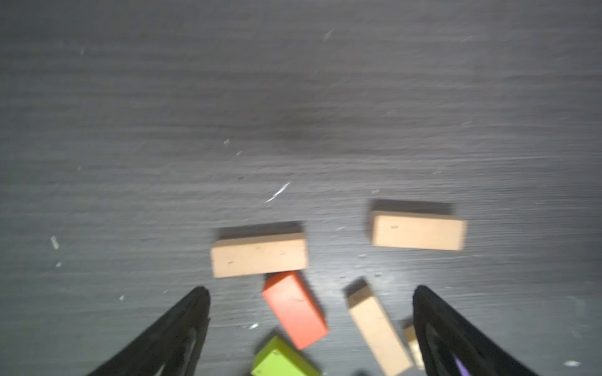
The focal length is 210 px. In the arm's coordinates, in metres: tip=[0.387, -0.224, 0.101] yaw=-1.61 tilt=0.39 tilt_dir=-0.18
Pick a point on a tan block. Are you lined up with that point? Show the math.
Tan block: at (402, 230)
Going straight down, the gripper lands at: (299, 240)
Gap right in the picture ≈ 0.084 m
Gap up in the picture ≈ 0.006 m
Picture right, in the arm's axes = (cos(yaw), sin(yaw)) = (cos(-1.61), sin(-1.61)) = (-0.039, -0.999)
Picture up, in the arm's axes = (-sin(yaw), cos(yaw)) = (0.999, -0.039)
Move = gap right × picture right + gap up × picture up = 0.084 × (-0.039, -0.999) + 0.006 × (0.999, -0.039) = (0.003, -0.084) m
Target = tip + move = (0.387, -0.224) + (0.003, -0.084) = (0.390, -0.308) m
Length of the move = √(0.003² + (-0.084)²) = 0.084 m
Lined up (within 0.02 m)? 0.084 ≥ 0.02, so no
